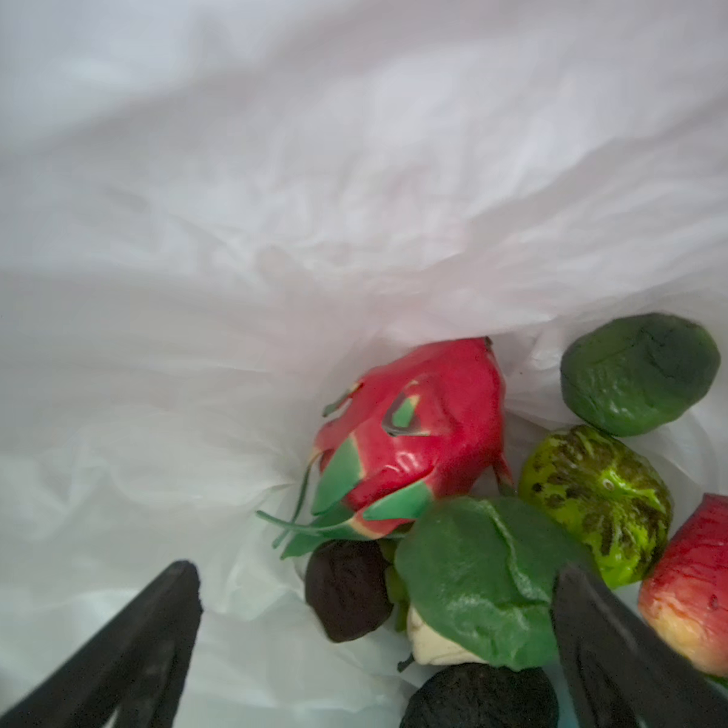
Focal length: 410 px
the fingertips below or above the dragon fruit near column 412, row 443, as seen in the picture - Below
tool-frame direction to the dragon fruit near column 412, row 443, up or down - Down
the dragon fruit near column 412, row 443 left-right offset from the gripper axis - Right: 1.9 cm
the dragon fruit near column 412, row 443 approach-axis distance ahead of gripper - 10.2 cm
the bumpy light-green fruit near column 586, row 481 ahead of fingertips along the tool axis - 9.5 cm
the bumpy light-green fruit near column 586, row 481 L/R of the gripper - Right
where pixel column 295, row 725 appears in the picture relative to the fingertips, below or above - Below
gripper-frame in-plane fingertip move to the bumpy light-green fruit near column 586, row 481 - Right: 10.8 cm and down: 6.0 cm
